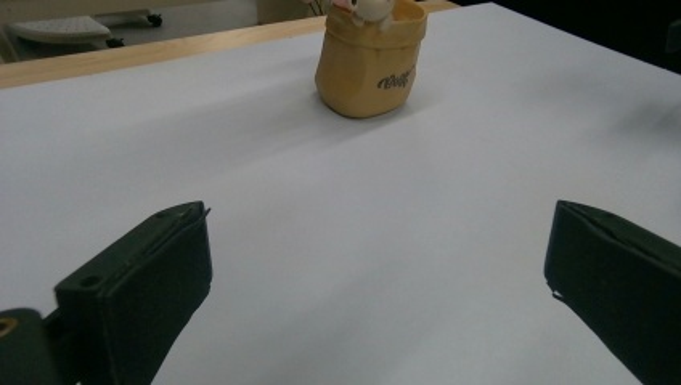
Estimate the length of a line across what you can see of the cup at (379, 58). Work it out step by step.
Actual span ≈ 7.5 cm
Edge pixels: (321, 48), (415, 65)
Span in pixels = sqrt((415 - 321)^2 + (65 - 48)^2) = 96 px
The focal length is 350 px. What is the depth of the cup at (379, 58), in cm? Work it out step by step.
Distance from the camera = focal length * actual span / span in pixels = 350 * 7.5 / 96 = 27.3 cm
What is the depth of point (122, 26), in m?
1.739
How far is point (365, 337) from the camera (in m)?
0.161
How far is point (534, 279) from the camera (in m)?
0.194
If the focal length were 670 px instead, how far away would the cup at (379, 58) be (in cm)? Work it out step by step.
Distance from the camera = focal length * actual span / span in pixels = 670 * 7.5 / 96 = 52.3 cm
